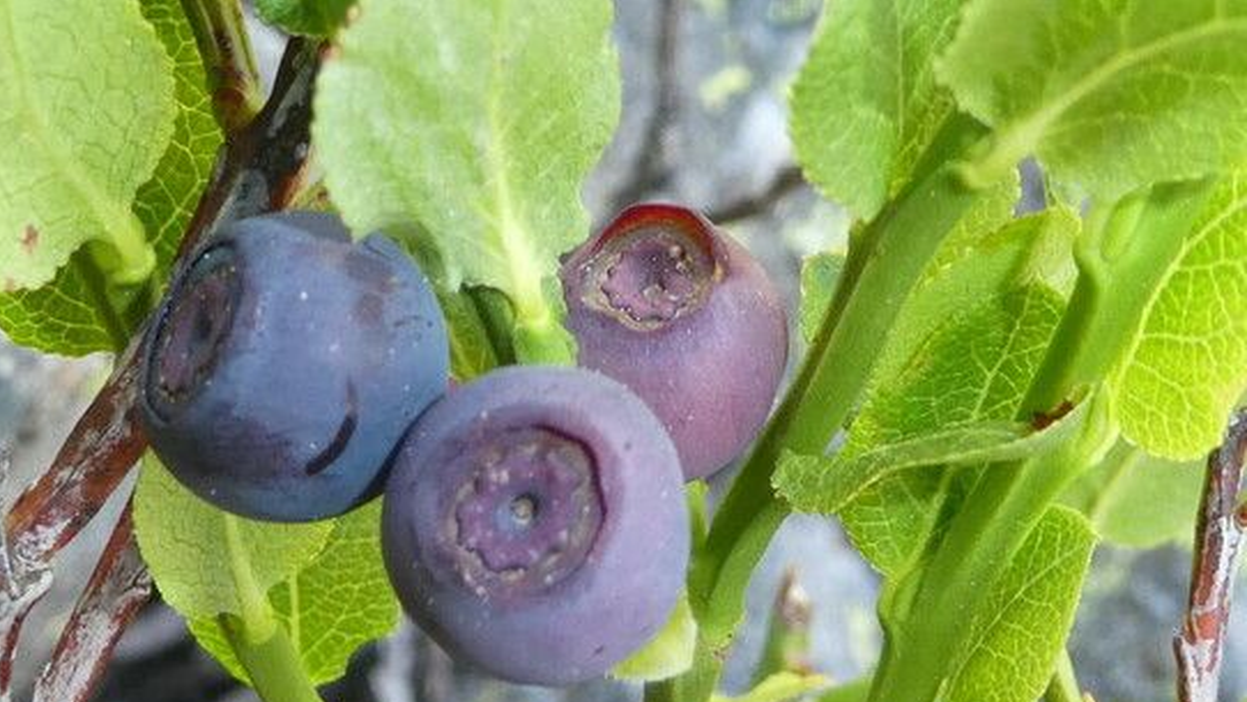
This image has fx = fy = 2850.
**The cluster of berries — how wide is it in reality? I need it in cm.**
1.5 cm.

**What's the distance from my viewpoint to the green stem @ (764, 512)? I need it in cm.**
8.2 cm.

**In the actual world, the green stem @ (764, 512) is how far from the cluster of berries @ (482, 454)? I need it in cm.**
1.5 cm.

